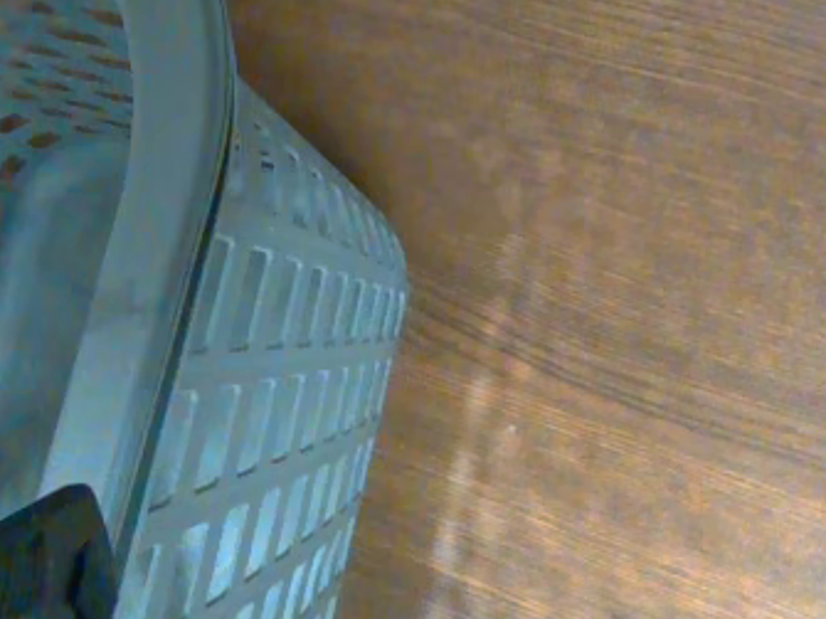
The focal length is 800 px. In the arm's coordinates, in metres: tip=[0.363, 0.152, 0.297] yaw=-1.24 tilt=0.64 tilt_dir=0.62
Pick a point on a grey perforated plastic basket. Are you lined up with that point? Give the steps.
Grey perforated plastic basket: at (3, 146)
Going straight down, the gripper lands at: (635, 410)
Error right in the picture ~ -0.321 m
Error up in the picture ~ 0.130 m
Picture right, in the arm's axes = (cos(yaw), sin(yaw)) = (cos(-1.24), sin(-1.24)) = (0.325, -0.946)
Picture up, in the arm's axes = (-sin(yaw), cos(yaw)) = (0.946, 0.325)
Move = error right * picture right + error up * picture up = -0.321 * (0.325, -0.946) + 0.130 * (0.946, 0.325) = (0.019, 0.346) m
New position = tip + move = (0.363, 0.152) + (0.019, 0.346) = (0.382, 0.498) m
Length of the move = sqrt(0.019**2 + 0.346**2) = 0.347 m
Lined up (within 0.02 m)? 0.347 >= 0.02, so no
